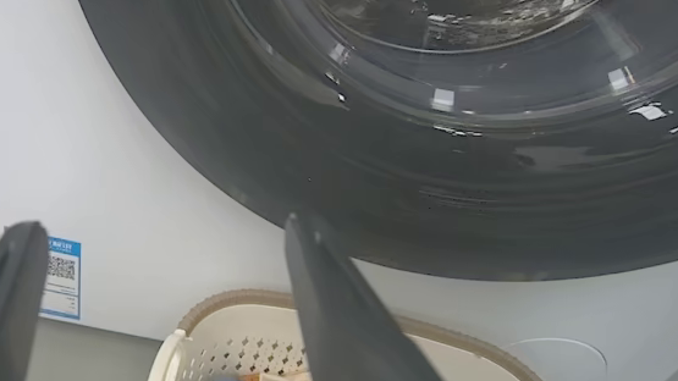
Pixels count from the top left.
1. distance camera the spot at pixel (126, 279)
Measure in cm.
49.3 centimeters
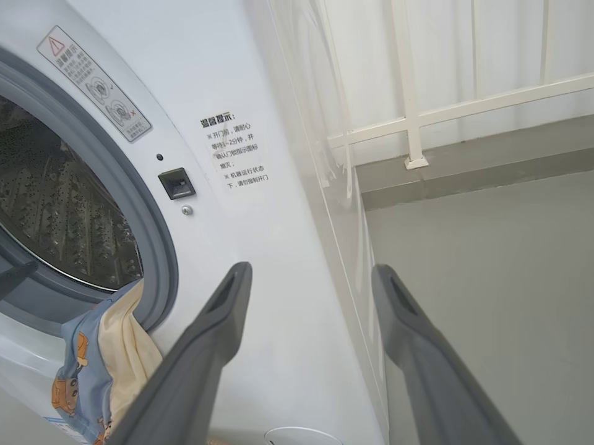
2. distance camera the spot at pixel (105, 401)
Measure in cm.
32.5 centimeters
